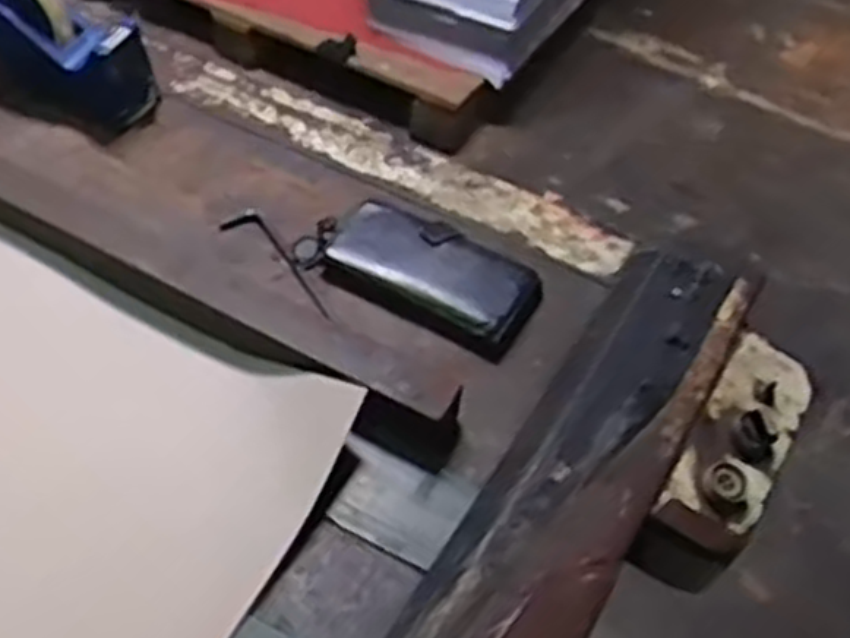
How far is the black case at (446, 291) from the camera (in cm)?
78.7
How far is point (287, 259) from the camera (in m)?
0.808
